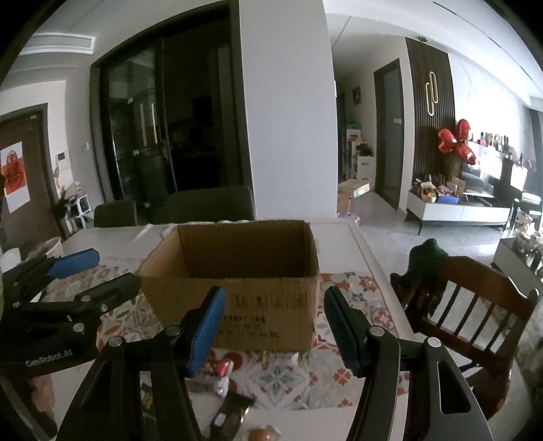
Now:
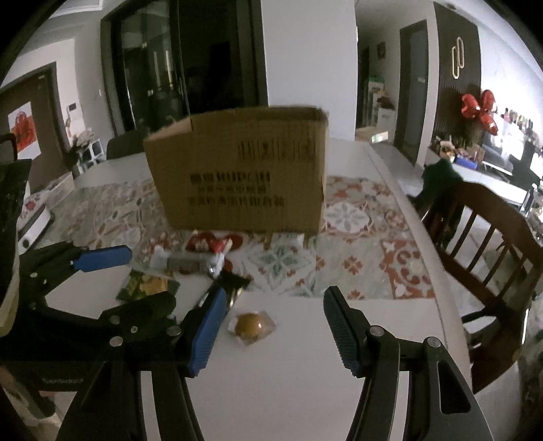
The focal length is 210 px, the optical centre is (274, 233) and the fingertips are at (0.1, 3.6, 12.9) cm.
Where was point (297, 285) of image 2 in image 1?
[294, 401]
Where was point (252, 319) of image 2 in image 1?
[261, 433]
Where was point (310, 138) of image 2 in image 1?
[302, 293]
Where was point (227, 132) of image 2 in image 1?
[221, 285]
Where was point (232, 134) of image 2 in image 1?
[227, 287]
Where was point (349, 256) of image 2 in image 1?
[339, 368]
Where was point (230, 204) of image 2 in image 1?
[228, 334]
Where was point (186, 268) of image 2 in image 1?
[196, 389]
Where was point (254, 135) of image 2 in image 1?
[248, 291]
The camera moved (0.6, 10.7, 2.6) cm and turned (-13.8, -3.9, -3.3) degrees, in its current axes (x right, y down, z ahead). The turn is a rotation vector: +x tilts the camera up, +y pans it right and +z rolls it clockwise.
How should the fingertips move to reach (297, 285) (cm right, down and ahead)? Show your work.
Match in image 1: (294, 401)
Lens distortion: too large to triangulate
Depth by eye ≈ 22.4 cm
Right of the camera ≈ 2.5 cm
Down from the camera ≈ 5.7 cm
From the fingertips = (right, down, depth) - fingertips = (2.5, 5.7, 22.4) - (0.1, 3.6, 12.9) = (2.4, 2.1, 9.5) cm
Between the fingers? no
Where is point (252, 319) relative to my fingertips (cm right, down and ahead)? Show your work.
Match in image 1: (261, 433)
Lens distortion: too large to triangulate
Depth by eye ≈ 18.1 cm
Right of the camera ≈ -2.1 cm
Down from the camera ≈ 7.9 cm
From the fingertips = (right, down, depth) - fingertips = (-2.1, 7.9, 18.1) - (0.1, 3.6, 12.9) = (-2.2, 4.3, 5.2) cm
Between the fingers? no
